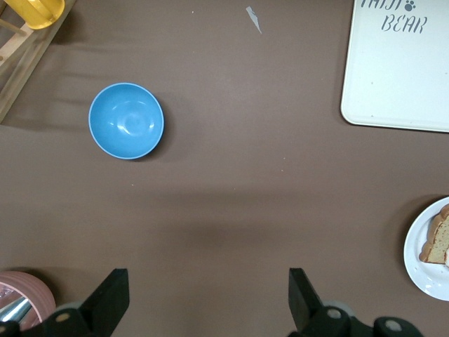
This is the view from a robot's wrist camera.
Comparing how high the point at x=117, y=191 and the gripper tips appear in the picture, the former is higher.
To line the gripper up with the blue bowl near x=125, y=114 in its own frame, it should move 18.7 centimeters to the left and 14.1 centimeters up.
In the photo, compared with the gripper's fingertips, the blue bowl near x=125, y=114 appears higher.
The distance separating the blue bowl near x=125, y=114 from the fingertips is 44.2 centimeters.
